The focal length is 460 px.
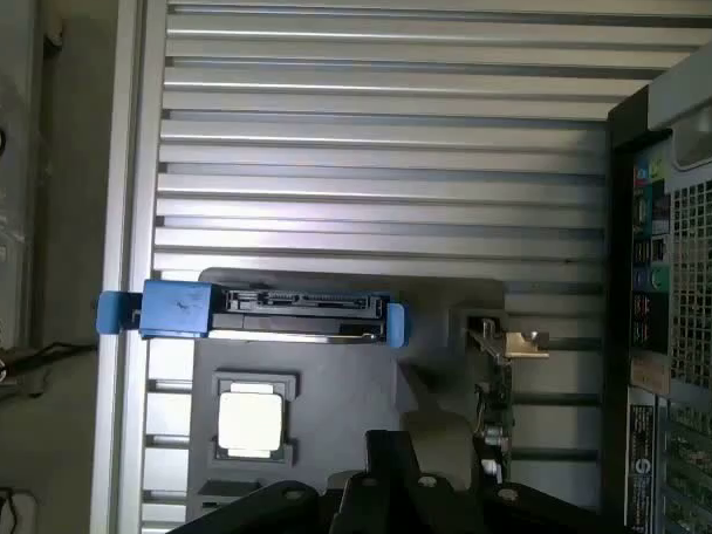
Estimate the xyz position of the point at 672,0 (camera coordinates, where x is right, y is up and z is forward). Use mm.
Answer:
(234, 197, 339)

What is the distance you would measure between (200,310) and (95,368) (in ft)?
3.90

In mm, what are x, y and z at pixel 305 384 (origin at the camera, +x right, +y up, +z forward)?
(-36, -82, 322)

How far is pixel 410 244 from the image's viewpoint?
33.4cm

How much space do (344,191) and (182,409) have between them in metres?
0.20

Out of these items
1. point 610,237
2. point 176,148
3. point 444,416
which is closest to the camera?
point 444,416

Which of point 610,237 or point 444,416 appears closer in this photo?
point 444,416

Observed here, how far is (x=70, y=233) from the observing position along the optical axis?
3.879 ft

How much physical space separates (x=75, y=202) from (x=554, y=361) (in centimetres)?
124.9

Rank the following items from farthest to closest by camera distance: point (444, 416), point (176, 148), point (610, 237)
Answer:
point (176, 148) > point (610, 237) > point (444, 416)

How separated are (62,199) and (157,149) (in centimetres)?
105.2

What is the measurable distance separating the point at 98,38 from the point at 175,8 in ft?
3.67

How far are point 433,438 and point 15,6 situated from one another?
138.5 centimetres

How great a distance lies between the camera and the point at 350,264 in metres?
0.33

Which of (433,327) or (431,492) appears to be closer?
(431,492)

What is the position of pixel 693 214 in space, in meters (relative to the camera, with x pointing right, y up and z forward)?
(0.191, 0.030, 0.260)

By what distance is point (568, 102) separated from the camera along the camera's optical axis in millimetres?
336

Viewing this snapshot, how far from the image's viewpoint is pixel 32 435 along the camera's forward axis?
3.794 feet

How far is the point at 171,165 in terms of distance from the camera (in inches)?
13.49

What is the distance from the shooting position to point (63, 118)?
120.7 centimetres

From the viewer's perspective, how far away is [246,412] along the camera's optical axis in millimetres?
306

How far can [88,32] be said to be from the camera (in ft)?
4.03

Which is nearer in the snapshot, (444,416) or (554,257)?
(444,416)
